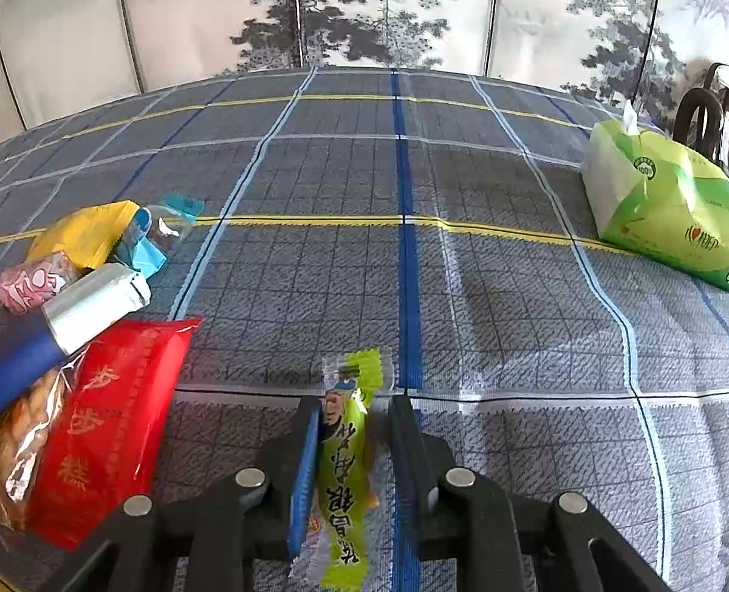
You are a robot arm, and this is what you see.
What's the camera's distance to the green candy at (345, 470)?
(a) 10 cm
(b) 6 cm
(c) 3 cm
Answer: (a) 10 cm
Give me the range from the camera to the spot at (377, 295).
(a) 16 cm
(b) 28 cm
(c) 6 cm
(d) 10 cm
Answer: (a) 16 cm
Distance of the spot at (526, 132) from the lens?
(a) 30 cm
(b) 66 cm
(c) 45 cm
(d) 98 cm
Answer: (a) 30 cm
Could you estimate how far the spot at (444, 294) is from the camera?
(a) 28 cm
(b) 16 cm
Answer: (b) 16 cm
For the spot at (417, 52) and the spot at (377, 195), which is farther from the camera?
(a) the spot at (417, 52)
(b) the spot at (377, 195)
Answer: (a) the spot at (417, 52)
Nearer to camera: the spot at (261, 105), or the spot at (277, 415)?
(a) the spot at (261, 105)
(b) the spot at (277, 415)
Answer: (b) the spot at (277, 415)
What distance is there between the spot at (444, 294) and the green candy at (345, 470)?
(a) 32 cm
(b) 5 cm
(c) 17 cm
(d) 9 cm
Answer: (d) 9 cm
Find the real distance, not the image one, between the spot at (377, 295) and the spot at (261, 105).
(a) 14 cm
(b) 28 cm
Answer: (b) 28 cm
